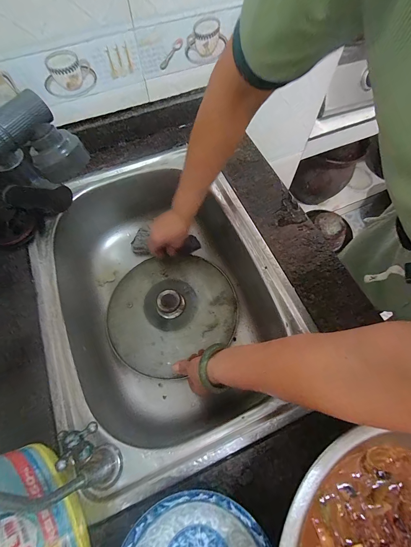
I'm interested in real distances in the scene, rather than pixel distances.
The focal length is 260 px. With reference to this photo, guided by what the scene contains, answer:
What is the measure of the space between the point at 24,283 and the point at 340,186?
4.072 ft

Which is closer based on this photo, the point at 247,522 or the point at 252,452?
the point at 247,522

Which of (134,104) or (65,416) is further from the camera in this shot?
(134,104)

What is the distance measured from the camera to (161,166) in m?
0.504

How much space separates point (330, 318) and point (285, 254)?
0.117m

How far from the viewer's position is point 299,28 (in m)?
0.203

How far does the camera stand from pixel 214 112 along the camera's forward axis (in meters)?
0.335

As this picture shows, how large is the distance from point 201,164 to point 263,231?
0.484 feet

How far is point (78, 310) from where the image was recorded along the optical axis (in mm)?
508

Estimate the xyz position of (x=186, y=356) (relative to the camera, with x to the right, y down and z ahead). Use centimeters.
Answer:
(-3.6, 15.9, 48.7)

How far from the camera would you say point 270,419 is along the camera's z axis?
31.9 cm

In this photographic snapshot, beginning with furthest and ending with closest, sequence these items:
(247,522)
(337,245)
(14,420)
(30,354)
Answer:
(337,245) > (30,354) > (14,420) > (247,522)

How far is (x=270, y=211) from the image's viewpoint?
0.449 meters

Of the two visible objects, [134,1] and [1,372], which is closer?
[1,372]

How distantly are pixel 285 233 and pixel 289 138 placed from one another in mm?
460

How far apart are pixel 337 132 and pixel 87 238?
2.586 ft

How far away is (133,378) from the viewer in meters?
0.469

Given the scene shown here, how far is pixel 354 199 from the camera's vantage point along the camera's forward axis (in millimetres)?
1287

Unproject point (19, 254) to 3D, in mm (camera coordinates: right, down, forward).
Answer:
(-297, -31, 407)

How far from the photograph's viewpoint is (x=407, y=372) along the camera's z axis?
0.609 ft

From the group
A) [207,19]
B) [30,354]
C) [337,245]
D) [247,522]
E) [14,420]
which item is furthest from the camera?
[337,245]

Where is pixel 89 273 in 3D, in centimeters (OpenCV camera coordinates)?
(-24.4, 0.0, 53.9)

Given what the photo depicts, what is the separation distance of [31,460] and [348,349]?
0.324m
